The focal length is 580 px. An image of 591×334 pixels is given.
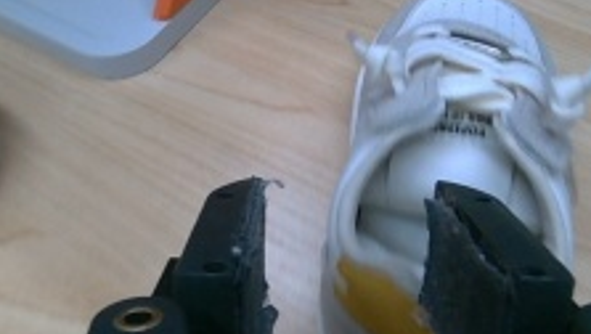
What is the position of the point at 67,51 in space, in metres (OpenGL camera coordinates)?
(-0.091, 0.046, -0.233)

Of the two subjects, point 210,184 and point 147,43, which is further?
point 147,43

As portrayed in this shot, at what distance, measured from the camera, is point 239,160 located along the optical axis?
213 mm

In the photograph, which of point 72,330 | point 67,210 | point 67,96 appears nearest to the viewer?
point 72,330

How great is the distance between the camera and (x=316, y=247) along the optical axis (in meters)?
0.193

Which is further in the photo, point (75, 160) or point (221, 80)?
point (221, 80)

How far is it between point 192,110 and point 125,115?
0.084ft

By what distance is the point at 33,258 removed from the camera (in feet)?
0.624

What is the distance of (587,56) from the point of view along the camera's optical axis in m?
0.244

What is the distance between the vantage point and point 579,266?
18.9cm

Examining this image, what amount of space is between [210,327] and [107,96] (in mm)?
173

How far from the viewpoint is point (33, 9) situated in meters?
0.244

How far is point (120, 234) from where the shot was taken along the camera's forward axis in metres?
0.195

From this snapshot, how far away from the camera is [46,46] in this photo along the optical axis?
0.786ft

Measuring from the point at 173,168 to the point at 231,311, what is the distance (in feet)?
0.463

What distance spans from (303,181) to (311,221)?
0.055ft

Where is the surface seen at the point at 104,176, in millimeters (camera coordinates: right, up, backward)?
(-69, -4, -209)

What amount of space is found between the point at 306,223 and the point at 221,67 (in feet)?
0.263

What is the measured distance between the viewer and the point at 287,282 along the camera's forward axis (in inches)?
7.30

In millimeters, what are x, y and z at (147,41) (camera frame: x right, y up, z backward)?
(-58, 49, -231)

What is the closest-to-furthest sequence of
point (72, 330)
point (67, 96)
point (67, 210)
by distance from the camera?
point (72, 330), point (67, 210), point (67, 96)

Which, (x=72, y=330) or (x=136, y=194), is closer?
(x=72, y=330)

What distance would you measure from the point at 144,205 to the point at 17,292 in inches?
1.94
